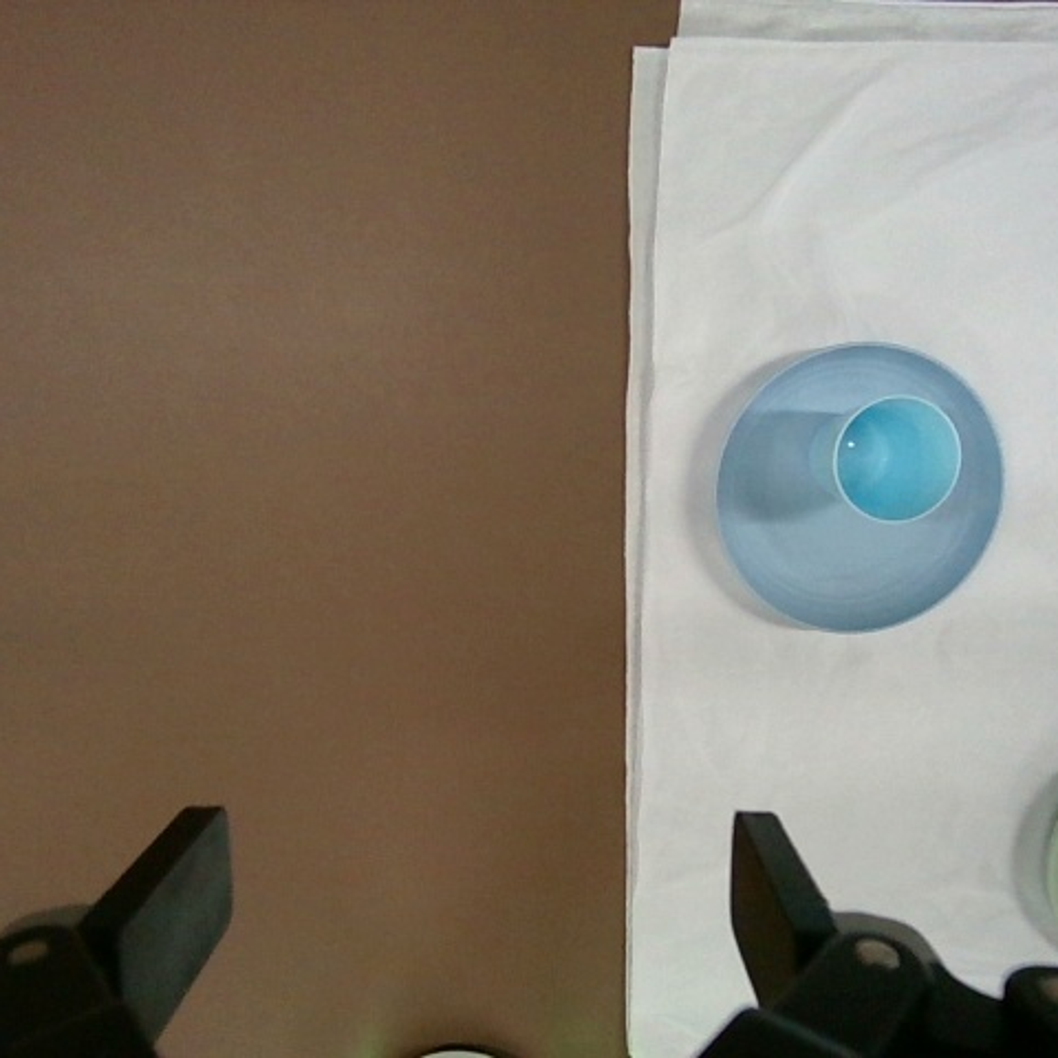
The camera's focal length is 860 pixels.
I want to know how far the blue plate located at <843, 571> is from the cloth located at <1003, 203>. (Unit: centimetres) Use a full sentence.
=> Measured in 3D, the distance from the blue plate located at <843, 571> to the cloth located at <1003, 203> is 27 cm.
How much jaw opening does the cup located at <887, 457> require (centimetres)? Use a full sentence.
=> The cup located at <887, 457> is approximately 9 cm in width.
What's the camera's distance to the cup located at <887, 457> (centimetres)? Use a full sentence.
=> The estimated depth of the cup located at <887, 457> from the camera is 57 cm.
How far is the cloth located at <1003, 203> from me, looking through this camera (centimetres)? Use a full sentence.
=> The distance between the lens and the cloth located at <1003, 203> is 57 cm.
Quick check: width of the blue plate located at <843, 571> (centimetres)? Use a full sentence.
=> The blue plate located at <843, 571> is roughly 20 cm across.
